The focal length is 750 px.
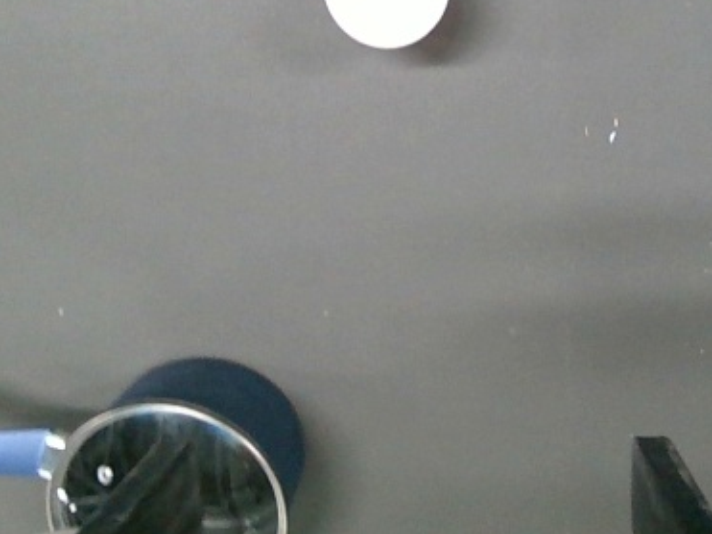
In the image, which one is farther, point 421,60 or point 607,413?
point 607,413

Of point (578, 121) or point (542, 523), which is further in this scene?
point (542, 523)

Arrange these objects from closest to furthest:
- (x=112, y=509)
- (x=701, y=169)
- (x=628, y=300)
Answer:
(x=112, y=509) → (x=701, y=169) → (x=628, y=300)

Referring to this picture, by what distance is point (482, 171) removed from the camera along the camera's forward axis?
0.534 metres

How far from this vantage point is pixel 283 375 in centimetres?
61.1

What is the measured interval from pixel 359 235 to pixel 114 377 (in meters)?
0.234

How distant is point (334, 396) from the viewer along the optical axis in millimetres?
609

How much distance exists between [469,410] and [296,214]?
0.205m

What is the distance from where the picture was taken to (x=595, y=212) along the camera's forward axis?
20.82 inches

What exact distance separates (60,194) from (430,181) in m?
0.280

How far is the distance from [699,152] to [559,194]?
0.346ft

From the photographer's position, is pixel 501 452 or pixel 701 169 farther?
pixel 501 452

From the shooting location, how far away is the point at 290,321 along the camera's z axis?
59.5cm

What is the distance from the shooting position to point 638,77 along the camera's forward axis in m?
0.494

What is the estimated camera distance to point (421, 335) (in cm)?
58.1

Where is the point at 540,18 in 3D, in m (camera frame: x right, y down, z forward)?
(0.127, -0.172, 0.493)

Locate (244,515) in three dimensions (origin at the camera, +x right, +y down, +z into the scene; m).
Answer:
(-0.079, 0.180, 0.575)

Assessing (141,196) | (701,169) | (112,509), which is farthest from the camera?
(141,196)

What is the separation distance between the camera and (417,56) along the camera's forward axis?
51.7cm

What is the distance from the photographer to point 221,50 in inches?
21.18

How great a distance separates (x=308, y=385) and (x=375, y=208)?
15.5cm

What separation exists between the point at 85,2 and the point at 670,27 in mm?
413

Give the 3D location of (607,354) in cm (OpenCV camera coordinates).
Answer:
(19.4, 6.8, 56.1)
